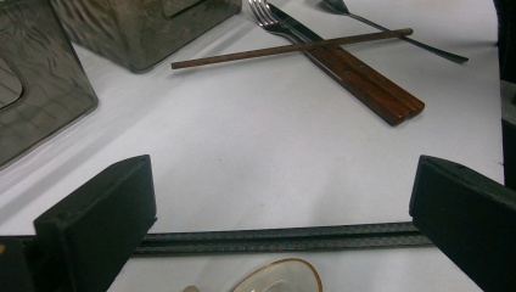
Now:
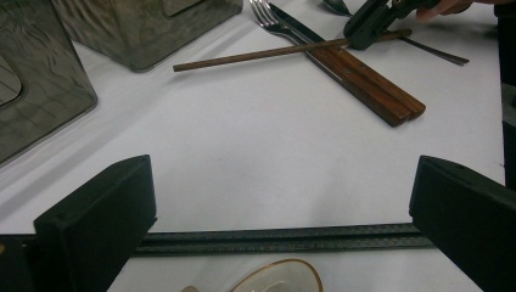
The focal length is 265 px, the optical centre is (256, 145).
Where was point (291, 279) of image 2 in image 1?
[291, 278]
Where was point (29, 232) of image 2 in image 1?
[31, 234]
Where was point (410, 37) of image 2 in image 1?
[410, 36]
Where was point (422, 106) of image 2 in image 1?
[421, 104]
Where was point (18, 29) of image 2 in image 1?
[19, 32]
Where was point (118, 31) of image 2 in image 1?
[118, 32]
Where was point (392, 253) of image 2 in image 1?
[391, 252]
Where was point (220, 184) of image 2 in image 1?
[221, 184]
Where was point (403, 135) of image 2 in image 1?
[402, 134]
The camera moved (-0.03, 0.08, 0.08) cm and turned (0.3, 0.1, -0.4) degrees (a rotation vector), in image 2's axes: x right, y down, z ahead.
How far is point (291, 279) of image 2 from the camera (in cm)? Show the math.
Same point in image 1: (291, 278)
Lens distortion: small
Corrected for the turn = (291, 278) rotated by (-0.3, -0.1, 0.4) degrees = (290, 280)
Parallax in x = 290 - 291 = -1 px, too small to triangulate
Depth ~ 12.2 cm
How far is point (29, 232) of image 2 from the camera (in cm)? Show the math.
Same point in image 1: (31, 234)
Lens distortion: small
Corrected for the turn = (31, 234) rotated by (-0.3, -0.1, 0.4) degrees = (29, 234)
Parallax in y = 234 - 232 = 2 px, too small to triangulate
Depth ~ 12.7 cm
